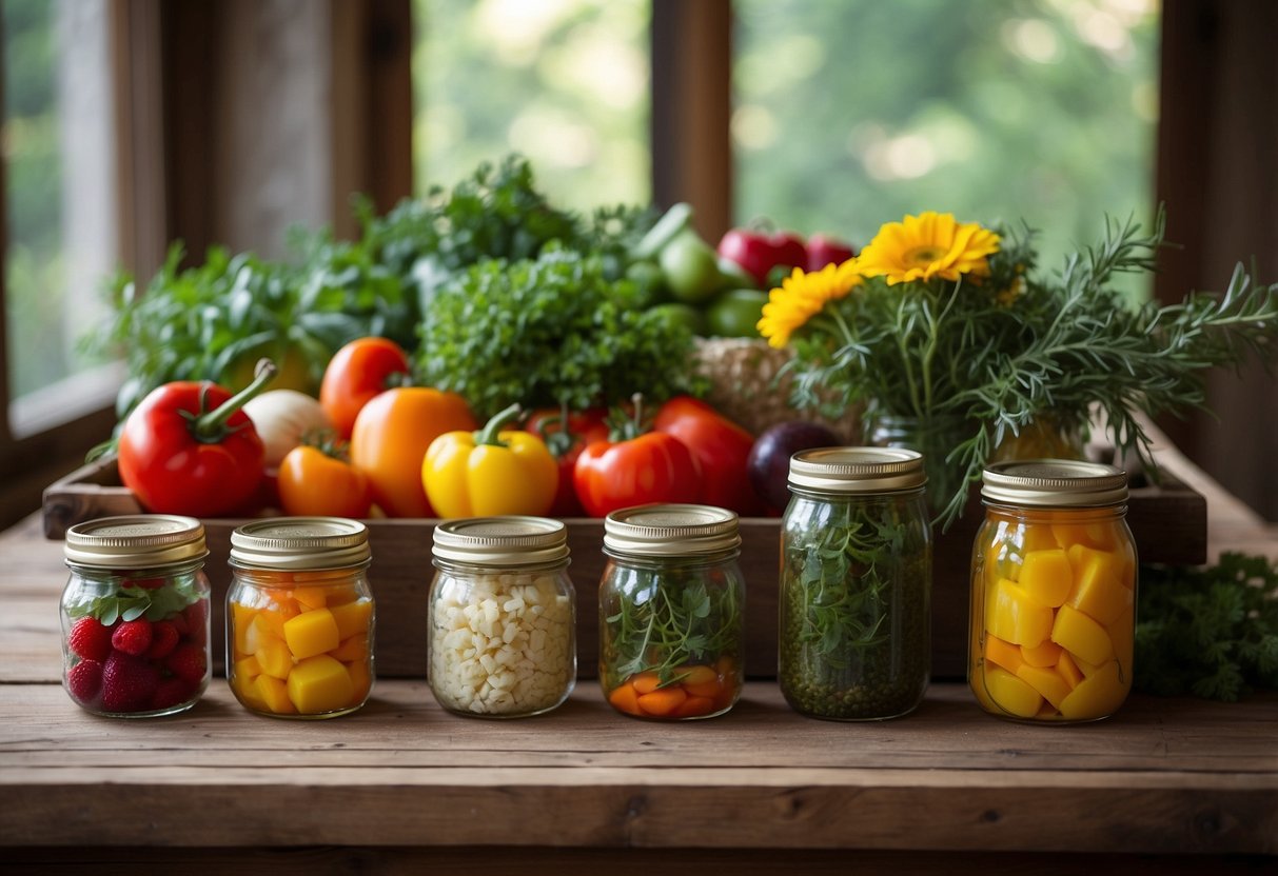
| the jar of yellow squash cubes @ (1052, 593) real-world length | 126 millimetres |
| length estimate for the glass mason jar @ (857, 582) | 132 millimetres |
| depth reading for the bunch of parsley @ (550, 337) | 1206 millimetres |
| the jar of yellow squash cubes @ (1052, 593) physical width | 78 millimetres |
